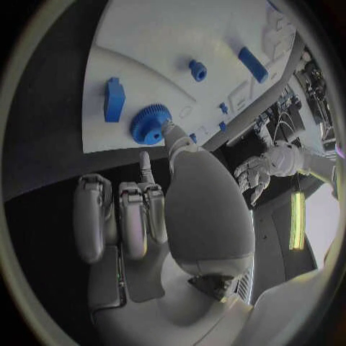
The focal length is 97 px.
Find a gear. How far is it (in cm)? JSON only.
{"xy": [152, 123], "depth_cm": 11.5}
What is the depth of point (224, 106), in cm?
17.4
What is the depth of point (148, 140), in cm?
13.2
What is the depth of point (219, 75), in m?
0.103
